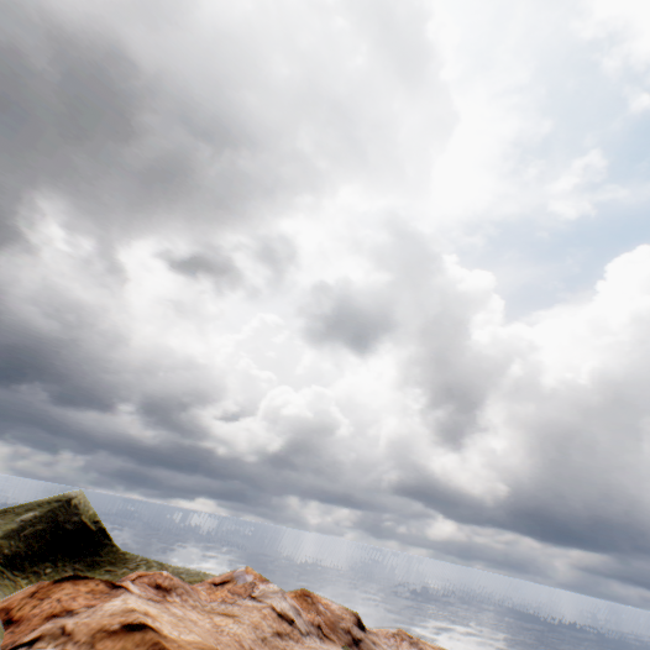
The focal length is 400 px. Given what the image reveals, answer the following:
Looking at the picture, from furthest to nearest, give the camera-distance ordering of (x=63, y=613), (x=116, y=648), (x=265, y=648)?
(x=265, y=648)
(x=63, y=613)
(x=116, y=648)

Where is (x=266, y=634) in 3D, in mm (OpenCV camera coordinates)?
(-2399, 13253, 17250)

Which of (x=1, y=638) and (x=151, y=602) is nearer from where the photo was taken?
(x=1, y=638)

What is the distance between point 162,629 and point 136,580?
5.93 meters

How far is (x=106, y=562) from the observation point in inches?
1060

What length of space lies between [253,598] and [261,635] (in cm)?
333

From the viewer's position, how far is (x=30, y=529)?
86.5 ft

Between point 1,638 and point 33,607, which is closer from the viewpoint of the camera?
point 1,638

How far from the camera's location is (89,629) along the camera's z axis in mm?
11846

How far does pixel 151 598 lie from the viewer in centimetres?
1574

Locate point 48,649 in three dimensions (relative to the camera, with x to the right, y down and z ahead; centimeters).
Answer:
(-684, 814, 1047)

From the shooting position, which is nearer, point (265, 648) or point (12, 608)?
point (12, 608)

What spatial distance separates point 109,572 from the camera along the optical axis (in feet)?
85.2

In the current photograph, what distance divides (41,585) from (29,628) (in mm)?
2842

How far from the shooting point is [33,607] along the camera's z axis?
14.1 metres

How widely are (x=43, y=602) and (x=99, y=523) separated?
16800 millimetres

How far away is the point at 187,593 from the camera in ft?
58.0

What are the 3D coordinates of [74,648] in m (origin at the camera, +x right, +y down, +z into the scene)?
(-6.67, 8.73, 11.23)

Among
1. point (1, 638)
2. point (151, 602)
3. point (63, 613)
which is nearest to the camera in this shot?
point (1, 638)

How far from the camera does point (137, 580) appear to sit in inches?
667

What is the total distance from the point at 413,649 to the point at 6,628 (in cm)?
2730

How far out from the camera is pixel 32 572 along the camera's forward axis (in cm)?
2410

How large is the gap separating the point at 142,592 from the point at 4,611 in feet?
13.9
